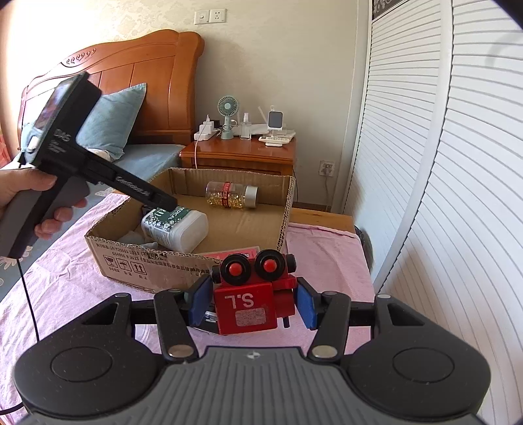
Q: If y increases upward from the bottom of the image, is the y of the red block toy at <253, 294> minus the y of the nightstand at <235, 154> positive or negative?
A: Negative.
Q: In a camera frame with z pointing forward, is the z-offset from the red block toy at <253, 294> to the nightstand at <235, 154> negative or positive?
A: Positive.
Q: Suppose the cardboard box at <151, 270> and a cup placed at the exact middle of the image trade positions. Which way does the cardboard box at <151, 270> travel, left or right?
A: Right.
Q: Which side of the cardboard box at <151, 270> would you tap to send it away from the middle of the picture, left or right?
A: Right.
